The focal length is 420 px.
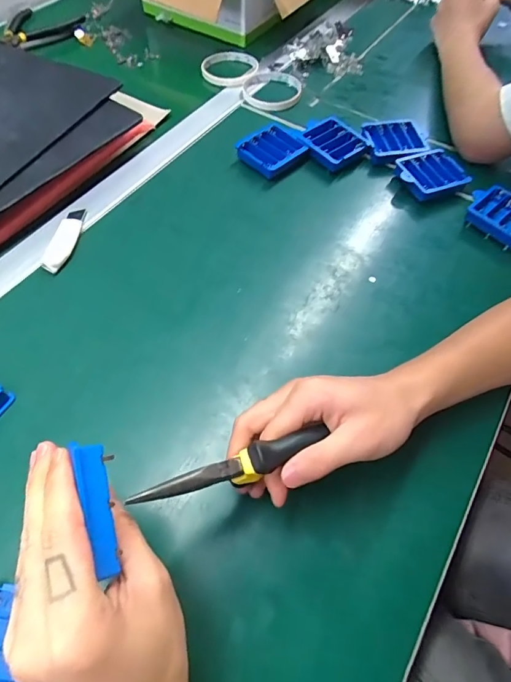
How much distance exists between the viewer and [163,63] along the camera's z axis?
66.6 centimetres

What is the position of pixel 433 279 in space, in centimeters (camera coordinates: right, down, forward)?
(17.7, -6.1, 41.5)

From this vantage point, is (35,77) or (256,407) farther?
(35,77)

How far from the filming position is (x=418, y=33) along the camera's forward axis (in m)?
0.569

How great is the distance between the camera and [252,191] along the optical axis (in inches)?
19.31

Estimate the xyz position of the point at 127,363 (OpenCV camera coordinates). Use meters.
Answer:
(-0.115, 0.020, 0.376)

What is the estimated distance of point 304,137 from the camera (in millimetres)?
503

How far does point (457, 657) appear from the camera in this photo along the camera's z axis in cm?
37.6

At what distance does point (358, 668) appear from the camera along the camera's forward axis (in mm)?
263

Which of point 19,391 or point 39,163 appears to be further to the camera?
point 39,163

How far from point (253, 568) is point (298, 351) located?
17.9cm

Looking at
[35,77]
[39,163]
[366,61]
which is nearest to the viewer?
[39,163]

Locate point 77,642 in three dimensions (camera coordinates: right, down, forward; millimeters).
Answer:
(-71, 121, 168)

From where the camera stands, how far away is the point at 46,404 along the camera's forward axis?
35.0 cm

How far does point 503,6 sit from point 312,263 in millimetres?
435

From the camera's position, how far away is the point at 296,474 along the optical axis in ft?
0.839

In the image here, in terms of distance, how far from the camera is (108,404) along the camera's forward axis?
1.155ft

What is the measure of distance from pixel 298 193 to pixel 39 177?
0.282 meters

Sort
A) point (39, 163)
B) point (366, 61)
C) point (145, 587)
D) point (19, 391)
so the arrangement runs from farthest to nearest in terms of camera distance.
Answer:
point (366, 61), point (39, 163), point (19, 391), point (145, 587)

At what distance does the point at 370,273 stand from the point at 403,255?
0.041 meters

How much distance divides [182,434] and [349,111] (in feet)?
1.505

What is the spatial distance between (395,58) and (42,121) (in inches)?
18.21

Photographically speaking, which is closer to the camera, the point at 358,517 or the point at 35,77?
the point at 358,517
